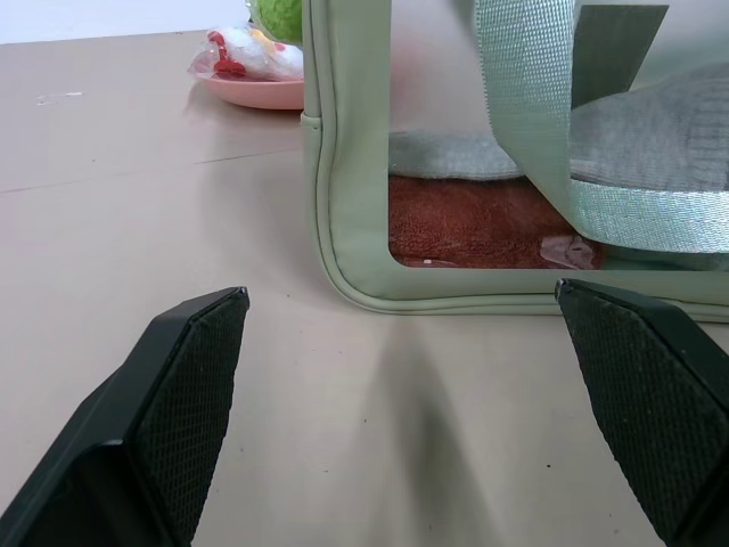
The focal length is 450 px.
Operator: Give me the depth of the surface at x=649, y=373. Roughly is fine.
Robot: Approx. 7 centimeters
Operator: Who's closer to the camera, the surface at x=354, y=39 or the surface at x=205, y=215?
Robot: The surface at x=354, y=39
Operator: closer to camera: the surface at x=206, y=415 or the surface at x=328, y=221?
Robot: The surface at x=206, y=415
Operator: the depth at the surface at x=686, y=389? Roughly is fine.
Robot: Approx. 6 centimeters
Operator: distance camera the surface at x=91, y=161
Roughly is fine.
Robot: Approx. 30 centimeters
Operator: In three-dimensional space, how far apart are the surface at x=354, y=39 and the surface at x=649, y=373? Roughly is fine.
Robot: Approx. 12 centimeters
